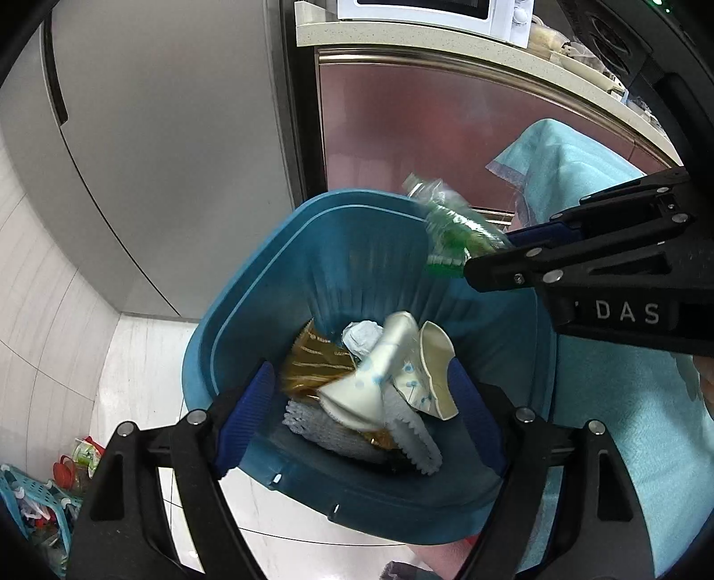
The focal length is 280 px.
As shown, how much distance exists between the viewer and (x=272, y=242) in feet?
0.57

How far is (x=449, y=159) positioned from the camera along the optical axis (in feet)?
1.49

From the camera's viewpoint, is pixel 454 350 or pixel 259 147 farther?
pixel 259 147

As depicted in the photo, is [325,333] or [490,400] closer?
[490,400]

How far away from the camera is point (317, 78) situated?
1.135 ft

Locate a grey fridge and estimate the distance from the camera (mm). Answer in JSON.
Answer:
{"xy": [156, 133], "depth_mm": 309}

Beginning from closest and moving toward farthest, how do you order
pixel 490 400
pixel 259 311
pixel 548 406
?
pixel 490 400
pixel 548 406
pixel 259 311

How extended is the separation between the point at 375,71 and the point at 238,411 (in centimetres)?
46.0

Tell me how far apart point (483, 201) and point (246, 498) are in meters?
0.96

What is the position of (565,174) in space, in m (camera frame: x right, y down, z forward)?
(0.169, -0.093, 0.165)

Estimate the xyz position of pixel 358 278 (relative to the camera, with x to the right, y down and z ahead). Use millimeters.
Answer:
(-1, -8, 240)

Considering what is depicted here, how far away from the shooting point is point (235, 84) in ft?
0.90

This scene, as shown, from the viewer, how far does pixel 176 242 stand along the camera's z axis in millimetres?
525

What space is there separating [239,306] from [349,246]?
99 mm

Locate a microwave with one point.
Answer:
(446,14)

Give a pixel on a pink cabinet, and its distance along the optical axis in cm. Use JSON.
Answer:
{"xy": [424, 129], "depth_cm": 41.1}

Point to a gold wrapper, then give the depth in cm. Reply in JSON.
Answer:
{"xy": [312, 361], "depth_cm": 22.7}

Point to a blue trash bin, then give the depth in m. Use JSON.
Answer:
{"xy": [250, 304], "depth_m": 0.166}

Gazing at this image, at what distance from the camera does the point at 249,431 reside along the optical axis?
79 mm

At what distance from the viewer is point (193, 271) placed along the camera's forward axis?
0.61m

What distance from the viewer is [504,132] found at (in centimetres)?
38.9

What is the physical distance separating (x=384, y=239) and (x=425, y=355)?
11.2 centimetres
